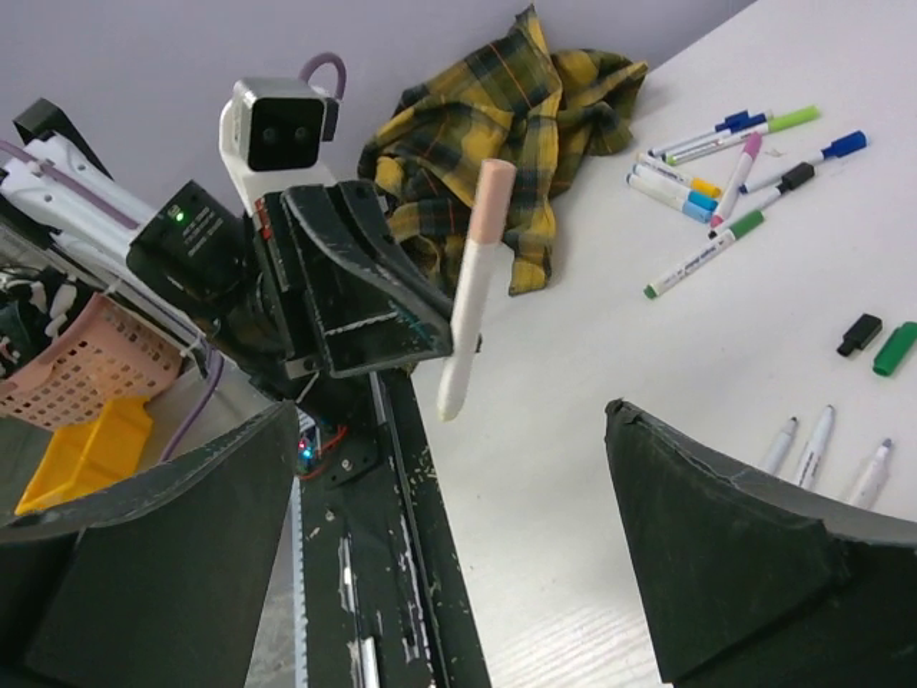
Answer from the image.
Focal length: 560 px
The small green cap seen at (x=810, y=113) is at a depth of 536 mm.
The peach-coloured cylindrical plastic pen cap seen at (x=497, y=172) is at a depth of 201 mm.
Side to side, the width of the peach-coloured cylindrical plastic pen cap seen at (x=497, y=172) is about 13 mm.
